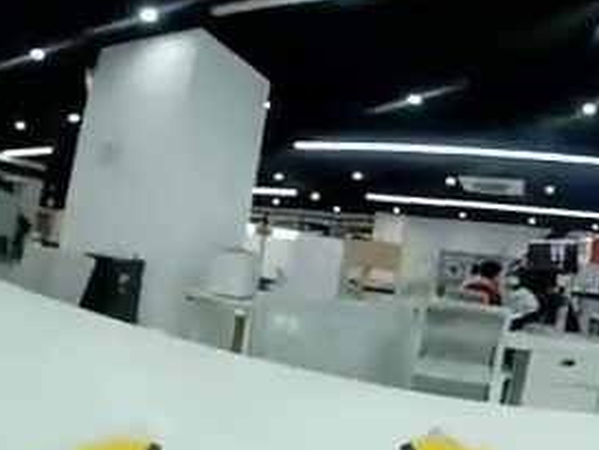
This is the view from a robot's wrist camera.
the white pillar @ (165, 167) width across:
1.38 meters.
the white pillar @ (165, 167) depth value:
2.92 meters.
